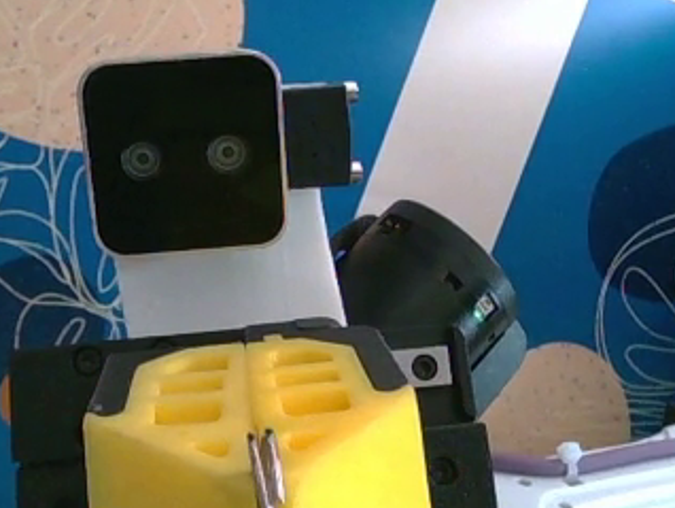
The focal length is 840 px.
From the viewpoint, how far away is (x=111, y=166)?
0.178 metres

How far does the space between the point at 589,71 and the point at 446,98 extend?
0.129 m

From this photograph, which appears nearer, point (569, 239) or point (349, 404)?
point (349, 404)

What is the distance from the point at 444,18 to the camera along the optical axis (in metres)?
0.677

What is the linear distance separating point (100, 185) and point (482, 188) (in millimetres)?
557

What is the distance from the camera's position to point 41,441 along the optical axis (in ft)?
0.547

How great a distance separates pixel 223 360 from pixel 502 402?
2.041ft

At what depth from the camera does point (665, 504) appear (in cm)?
36.2

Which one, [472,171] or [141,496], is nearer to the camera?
[141,496]

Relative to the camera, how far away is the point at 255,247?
0.616ft

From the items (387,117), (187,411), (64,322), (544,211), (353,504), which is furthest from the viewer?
(544,211)

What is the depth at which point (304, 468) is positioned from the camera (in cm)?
9.8

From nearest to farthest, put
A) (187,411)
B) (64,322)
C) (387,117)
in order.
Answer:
(187,411), (64,322), (387,117)

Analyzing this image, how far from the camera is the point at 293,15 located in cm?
64.4

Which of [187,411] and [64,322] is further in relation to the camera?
[64,322]

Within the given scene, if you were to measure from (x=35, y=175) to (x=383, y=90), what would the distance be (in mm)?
279

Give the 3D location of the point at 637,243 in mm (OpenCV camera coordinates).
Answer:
(261, -9, 754)

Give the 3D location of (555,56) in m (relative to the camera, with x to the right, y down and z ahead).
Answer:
(0.179, -0.164, 0.708)

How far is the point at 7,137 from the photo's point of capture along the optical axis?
600 mm

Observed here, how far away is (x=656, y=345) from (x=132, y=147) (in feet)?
2.265

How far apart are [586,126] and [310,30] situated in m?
0.251

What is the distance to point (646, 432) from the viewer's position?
0.787m

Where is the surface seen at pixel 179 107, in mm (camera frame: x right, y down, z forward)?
(-34, -31, 176)
